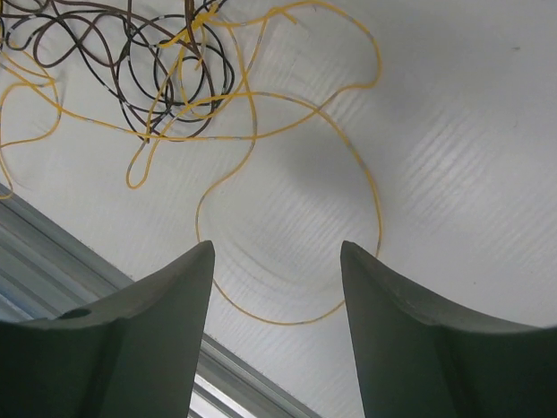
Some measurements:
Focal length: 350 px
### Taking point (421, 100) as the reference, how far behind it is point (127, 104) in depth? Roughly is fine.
4 centimetres

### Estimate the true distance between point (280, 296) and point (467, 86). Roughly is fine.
17 centimetres

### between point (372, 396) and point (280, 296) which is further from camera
point (280, 296)

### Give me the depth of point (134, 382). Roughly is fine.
7 centimetres

